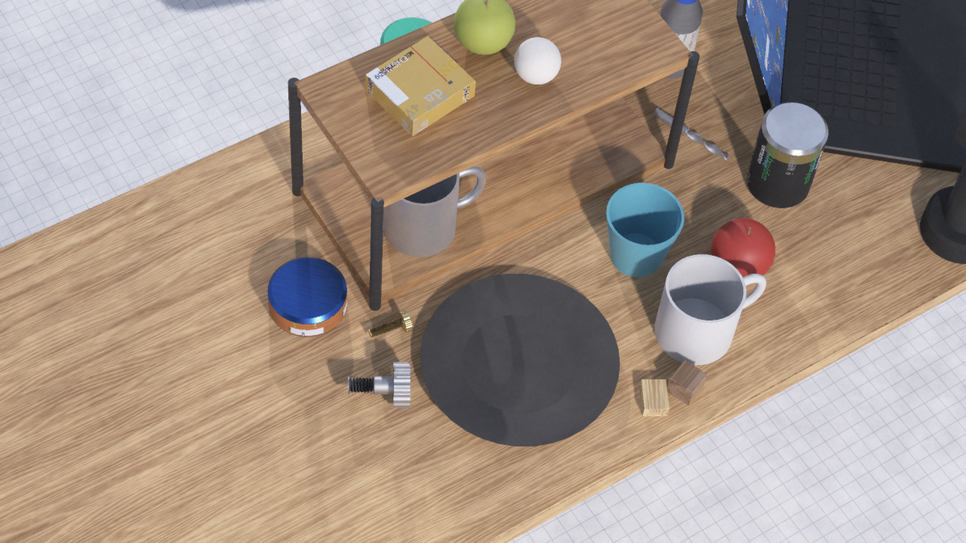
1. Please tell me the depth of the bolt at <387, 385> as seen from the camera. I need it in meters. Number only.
2.02
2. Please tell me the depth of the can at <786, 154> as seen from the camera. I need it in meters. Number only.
2.13
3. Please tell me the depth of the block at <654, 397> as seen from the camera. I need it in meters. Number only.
2.05
